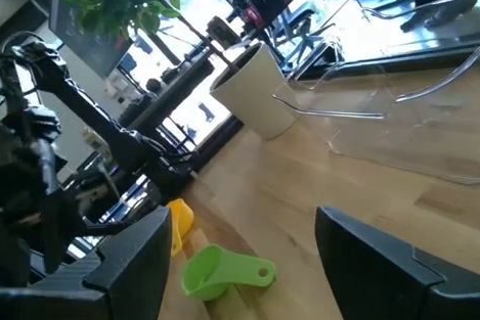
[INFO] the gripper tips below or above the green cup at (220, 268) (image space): above
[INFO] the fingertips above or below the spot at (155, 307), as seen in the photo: above
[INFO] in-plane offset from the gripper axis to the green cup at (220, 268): 1 centimetre left, then 19 centimetres down
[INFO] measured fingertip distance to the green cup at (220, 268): 28 centimetres
